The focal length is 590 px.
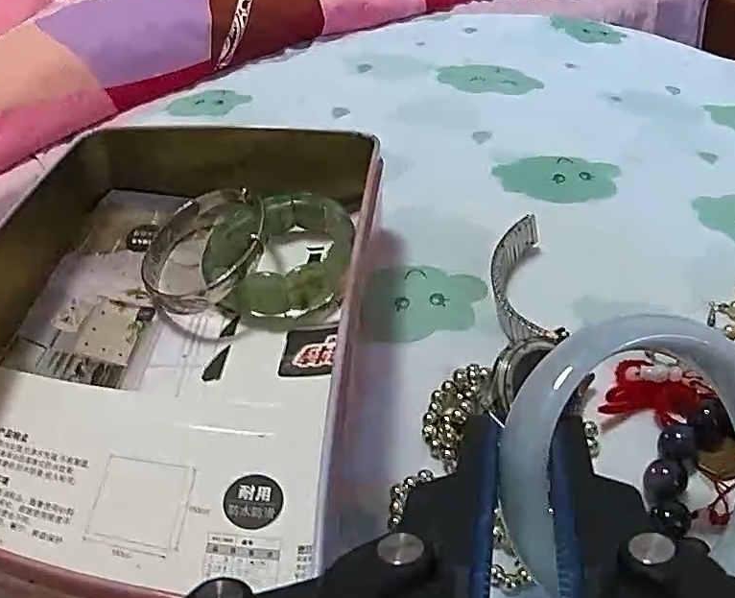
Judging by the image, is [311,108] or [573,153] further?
[311,108]

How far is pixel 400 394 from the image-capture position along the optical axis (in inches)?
7.86

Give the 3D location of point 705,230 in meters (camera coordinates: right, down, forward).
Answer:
(0.159, -0.033, 0.247)

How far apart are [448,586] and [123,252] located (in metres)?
0.228

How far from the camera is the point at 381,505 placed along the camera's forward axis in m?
0.169

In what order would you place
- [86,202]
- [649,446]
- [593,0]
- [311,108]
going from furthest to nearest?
[593,0] > [311,108] > [86,202] > [649,446]

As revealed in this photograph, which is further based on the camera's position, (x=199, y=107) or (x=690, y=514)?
(x=199, y=107)

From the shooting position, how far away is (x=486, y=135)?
1.046 ft

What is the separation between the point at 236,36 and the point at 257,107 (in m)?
0.501

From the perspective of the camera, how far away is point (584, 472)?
9.3cm

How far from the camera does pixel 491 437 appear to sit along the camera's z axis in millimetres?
109

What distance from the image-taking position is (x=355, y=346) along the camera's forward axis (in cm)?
18.3

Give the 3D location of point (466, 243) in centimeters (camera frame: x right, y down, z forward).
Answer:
(4.3, -2.4, 25.5)

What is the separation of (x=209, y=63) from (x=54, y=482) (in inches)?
28.29

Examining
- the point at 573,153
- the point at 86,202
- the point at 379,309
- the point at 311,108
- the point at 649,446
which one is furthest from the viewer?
the point at 311,108

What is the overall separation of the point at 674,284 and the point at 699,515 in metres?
0.110

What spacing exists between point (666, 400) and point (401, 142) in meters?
0.205

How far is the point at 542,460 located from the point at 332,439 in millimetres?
49

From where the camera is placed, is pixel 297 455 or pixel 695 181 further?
pixel 695 181

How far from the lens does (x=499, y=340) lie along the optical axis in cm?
21.4

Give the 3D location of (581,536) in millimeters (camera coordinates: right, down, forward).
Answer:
(30, 36, 79)

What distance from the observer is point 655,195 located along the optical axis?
0.269m

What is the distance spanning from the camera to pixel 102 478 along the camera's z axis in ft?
0.565
